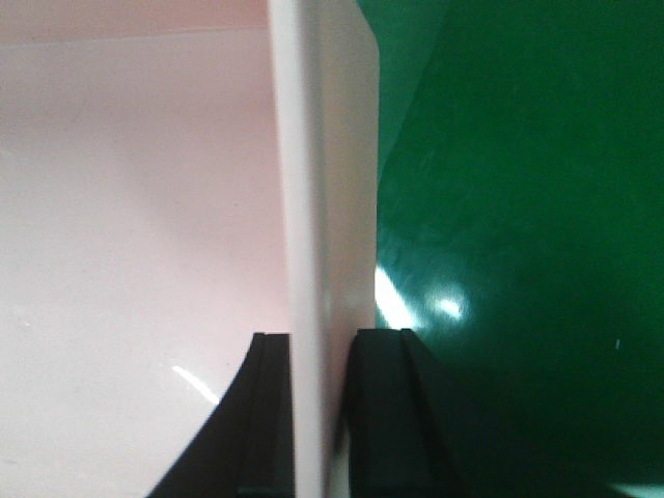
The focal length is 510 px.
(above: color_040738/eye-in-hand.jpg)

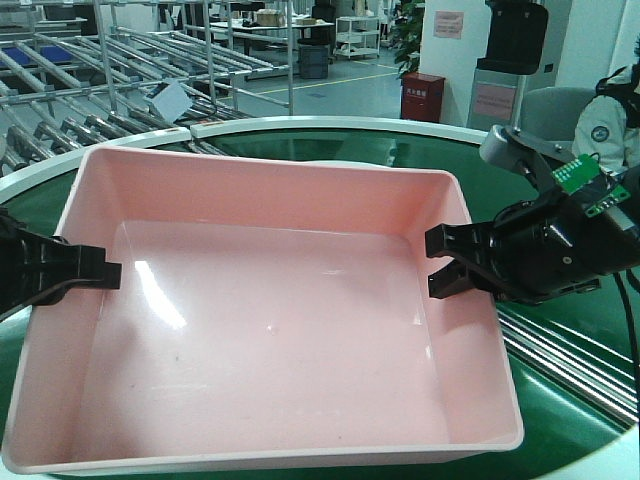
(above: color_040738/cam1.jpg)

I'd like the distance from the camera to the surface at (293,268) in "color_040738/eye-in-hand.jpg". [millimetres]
77 millimetres

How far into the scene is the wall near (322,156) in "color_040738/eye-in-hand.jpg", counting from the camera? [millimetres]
86 millimetres

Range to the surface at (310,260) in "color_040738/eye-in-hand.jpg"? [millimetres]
79 millimetres

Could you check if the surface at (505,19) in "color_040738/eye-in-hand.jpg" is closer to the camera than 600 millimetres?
yep

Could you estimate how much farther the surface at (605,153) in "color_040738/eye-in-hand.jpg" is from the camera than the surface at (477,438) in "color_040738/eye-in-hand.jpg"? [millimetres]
256 millimetres

